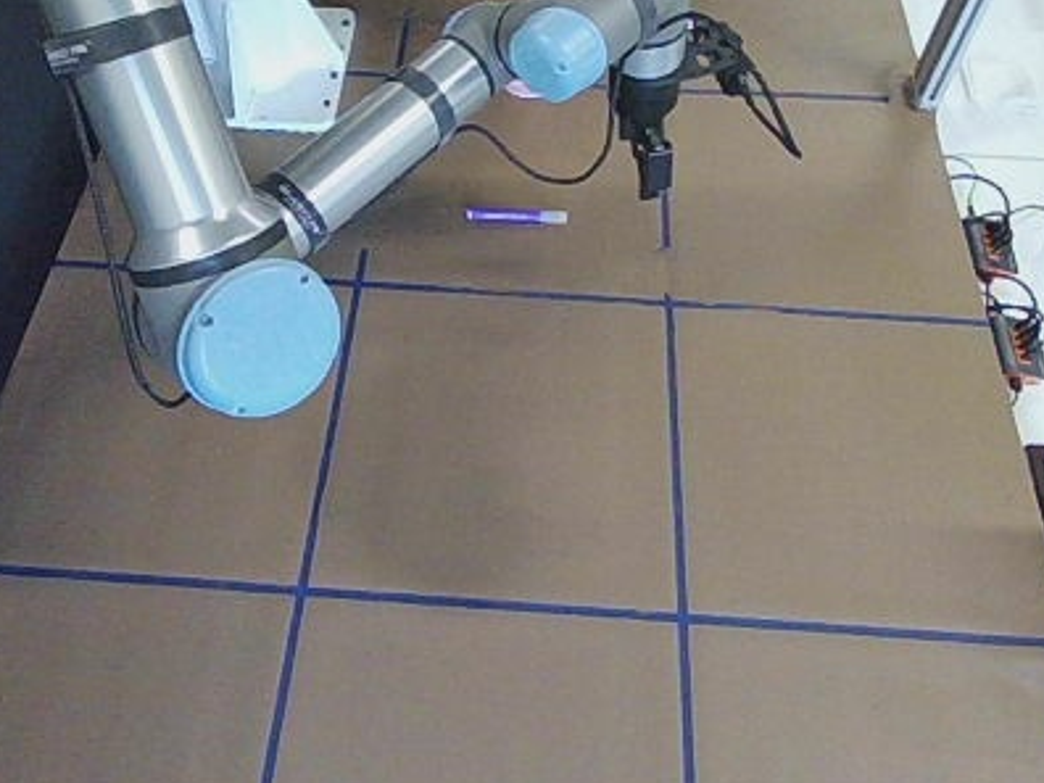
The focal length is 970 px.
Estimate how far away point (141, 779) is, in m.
0.917
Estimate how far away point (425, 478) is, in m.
1.099
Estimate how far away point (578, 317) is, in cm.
122.3
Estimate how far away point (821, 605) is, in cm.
101.6
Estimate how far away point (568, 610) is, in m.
1.010
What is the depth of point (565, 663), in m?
0.981
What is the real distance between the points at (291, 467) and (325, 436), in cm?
5.3
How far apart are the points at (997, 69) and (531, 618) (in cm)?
125.6
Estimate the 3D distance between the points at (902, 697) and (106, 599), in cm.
81.3
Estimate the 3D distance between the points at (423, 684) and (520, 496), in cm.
22.6
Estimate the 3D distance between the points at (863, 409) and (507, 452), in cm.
42.6
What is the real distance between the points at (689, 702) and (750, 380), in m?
0.391
